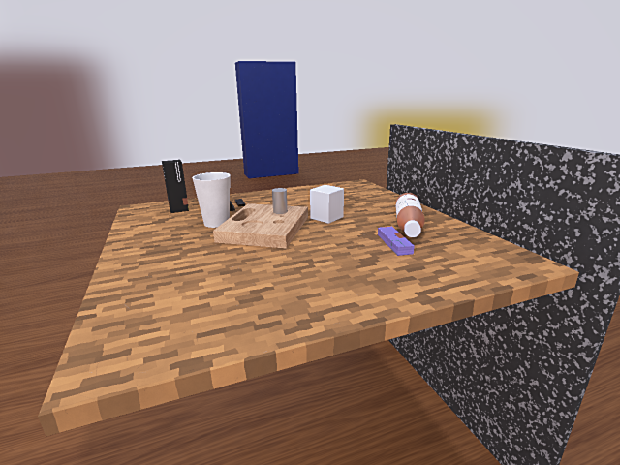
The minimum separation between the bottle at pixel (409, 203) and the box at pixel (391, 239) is 0.7 centimetres.
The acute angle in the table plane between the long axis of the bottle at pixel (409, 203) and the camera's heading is 11 degrees.
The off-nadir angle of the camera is 68 degrees.
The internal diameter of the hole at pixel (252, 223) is 4.4 centimetres.
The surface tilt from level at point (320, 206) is 90 degrees.
